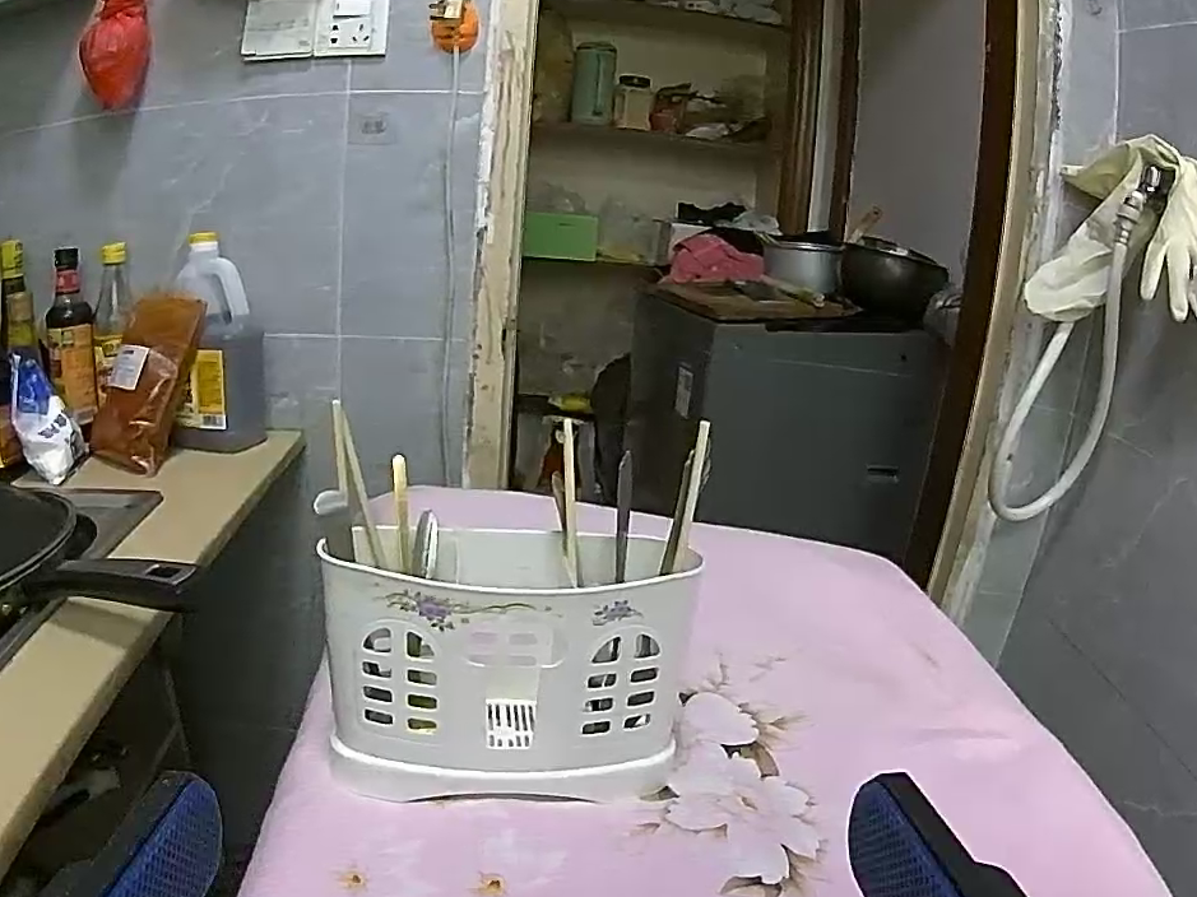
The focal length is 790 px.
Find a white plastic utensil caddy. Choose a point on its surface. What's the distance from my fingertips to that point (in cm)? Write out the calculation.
Where the fingertips would meet: at (525, 767), depth ≈ 13.1 cm
White plastic utensil caddy: at (491, 678), depth ≈ 36.3 cm
Forward = object depth - fingertip depth = 36.3 - 13.1 = 23.2 cm
Right of the fingertips ≈ -1.7 cm
Down from the fingertips ≈ 1.9 cm
Distance = √(forward² + right² + down²) = √(23.2² + (-1.7)² + 1.9²) = 23.3 cm
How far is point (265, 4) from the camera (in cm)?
70.1
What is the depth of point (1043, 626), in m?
0.994
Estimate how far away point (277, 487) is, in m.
0.974
